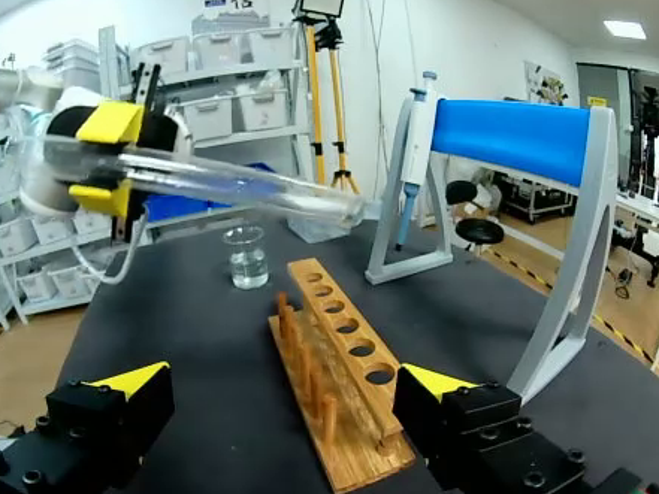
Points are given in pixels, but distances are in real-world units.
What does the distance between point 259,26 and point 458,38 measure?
2.088 metres

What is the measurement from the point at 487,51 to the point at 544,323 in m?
3.856

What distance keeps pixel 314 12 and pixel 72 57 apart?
4.730 feet

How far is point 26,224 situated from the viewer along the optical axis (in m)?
1.354

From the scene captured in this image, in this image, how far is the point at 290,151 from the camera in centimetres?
239.5

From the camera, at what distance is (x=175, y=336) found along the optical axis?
1.223ft

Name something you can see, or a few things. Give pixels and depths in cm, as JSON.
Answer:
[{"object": "test tube", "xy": [235, 182], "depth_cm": 14.2}]

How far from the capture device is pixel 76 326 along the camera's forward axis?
4.945 ft

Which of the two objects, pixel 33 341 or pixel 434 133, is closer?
pixel 434 133

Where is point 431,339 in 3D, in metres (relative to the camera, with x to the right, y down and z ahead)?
(0.124, 0.108, 0.352)

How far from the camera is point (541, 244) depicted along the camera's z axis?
1924mm

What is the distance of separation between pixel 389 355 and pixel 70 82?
207.4cm

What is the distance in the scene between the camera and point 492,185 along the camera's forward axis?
2.916 meters

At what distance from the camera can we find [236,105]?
1.643m

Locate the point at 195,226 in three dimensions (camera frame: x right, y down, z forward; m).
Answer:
(-0.949, -0.155, 2.094)

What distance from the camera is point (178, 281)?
20.39 inches

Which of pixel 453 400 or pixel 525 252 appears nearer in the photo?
pixel 453 400

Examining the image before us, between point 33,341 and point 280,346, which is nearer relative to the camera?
point 280,346
